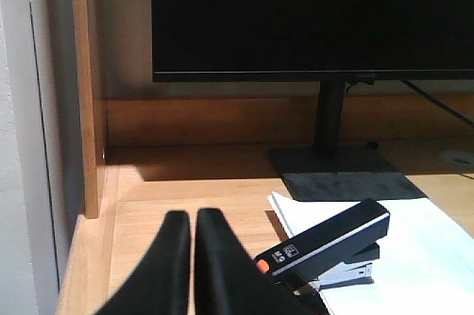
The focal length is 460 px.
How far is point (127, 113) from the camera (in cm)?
72.0
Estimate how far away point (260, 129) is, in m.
0.75
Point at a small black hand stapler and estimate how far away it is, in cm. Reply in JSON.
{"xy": [331, 254], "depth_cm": 40.2}
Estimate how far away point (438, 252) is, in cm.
46.4
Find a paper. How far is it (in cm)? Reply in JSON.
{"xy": [431, 314], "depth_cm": 38.2}
